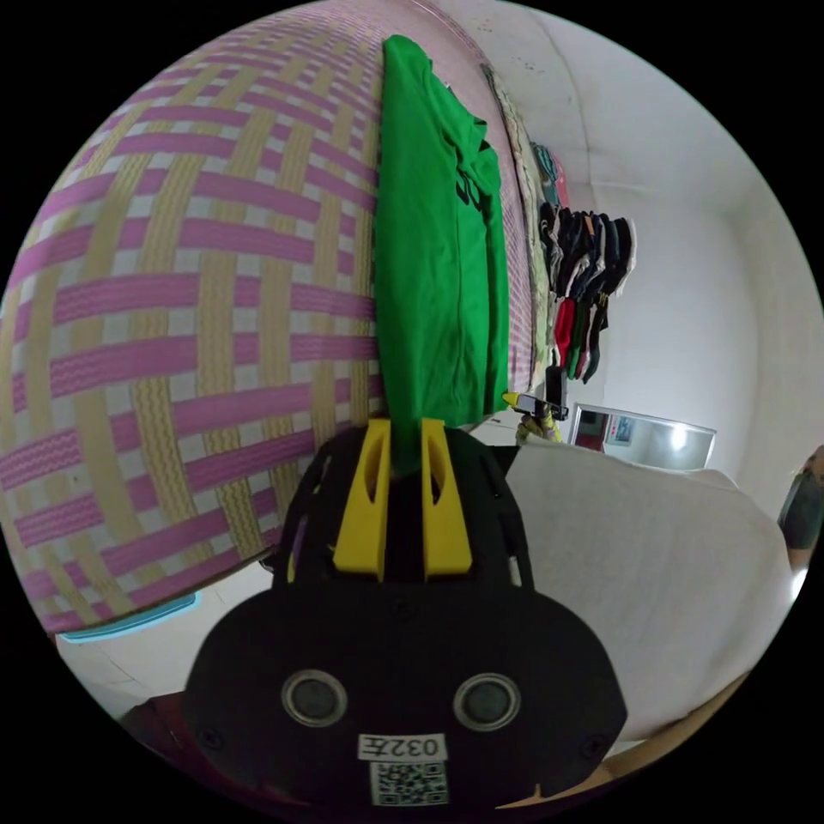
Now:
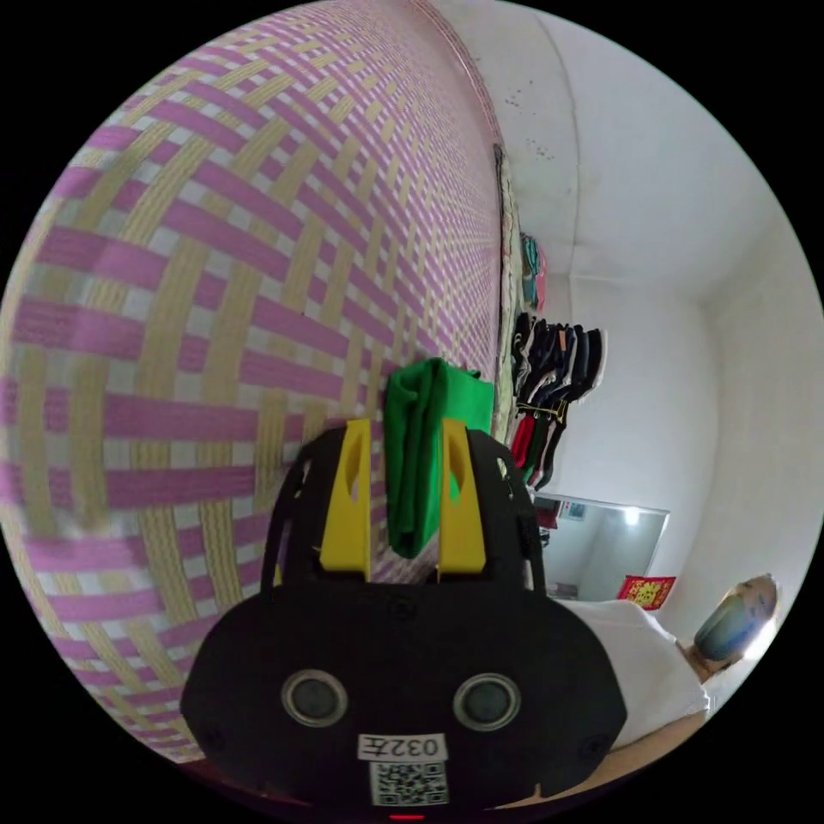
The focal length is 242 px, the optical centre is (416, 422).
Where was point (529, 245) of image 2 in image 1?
[542, 154]
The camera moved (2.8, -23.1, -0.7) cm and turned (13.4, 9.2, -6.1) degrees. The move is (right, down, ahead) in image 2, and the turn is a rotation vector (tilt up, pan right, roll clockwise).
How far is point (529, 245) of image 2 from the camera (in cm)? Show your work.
In image 1: (542, 154)
Lens distortion: too large to triangulate
Depth by eye: about 179.0 cm
